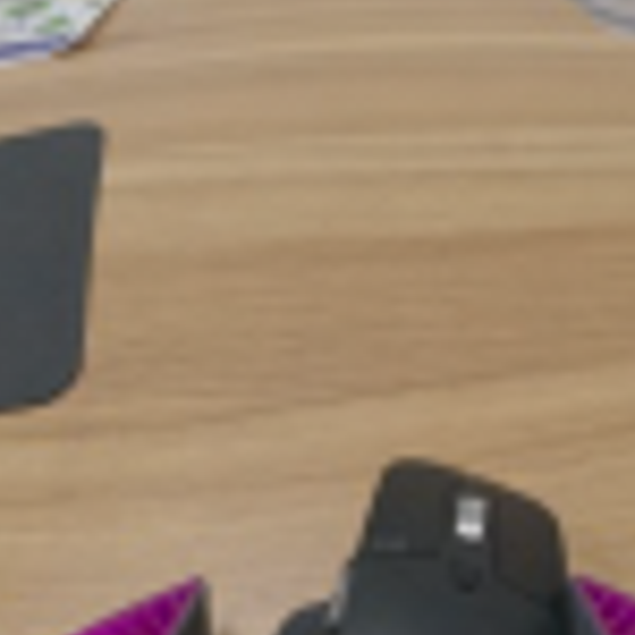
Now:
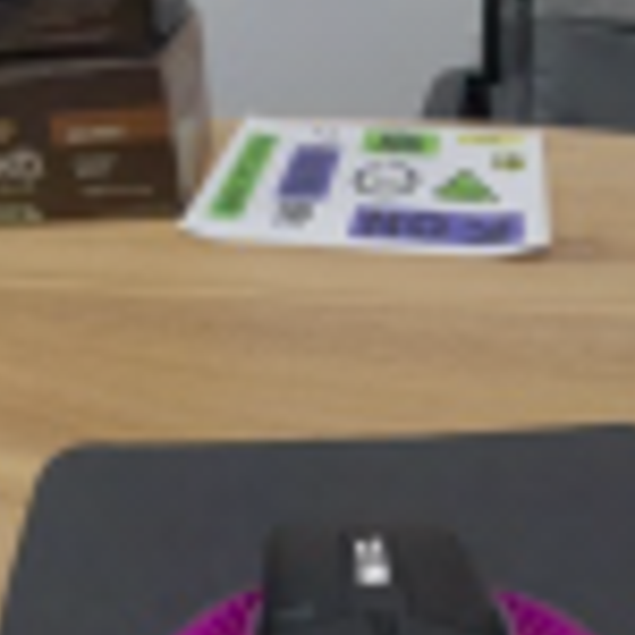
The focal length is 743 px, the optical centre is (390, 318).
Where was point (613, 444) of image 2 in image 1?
[65, 137]
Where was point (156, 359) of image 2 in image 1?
out of view
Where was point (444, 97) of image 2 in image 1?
out of view
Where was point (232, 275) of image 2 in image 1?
out of view
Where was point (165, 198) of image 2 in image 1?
out of view
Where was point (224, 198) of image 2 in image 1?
out of view
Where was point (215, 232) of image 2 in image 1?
out of view
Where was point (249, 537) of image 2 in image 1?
out of view
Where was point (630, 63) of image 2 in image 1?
out of view
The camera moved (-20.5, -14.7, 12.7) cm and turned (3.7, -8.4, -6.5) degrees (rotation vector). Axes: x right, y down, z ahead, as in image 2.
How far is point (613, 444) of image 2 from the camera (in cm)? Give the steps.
Same point in image 1: (65, 137)
Lens distortion: too large to triangulate
Depth by eye ≈ 28.8 cm
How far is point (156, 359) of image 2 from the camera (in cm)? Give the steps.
Same point in image 1: out of view, so can't triangulate
Depth by eye ≈ 32.8 cm
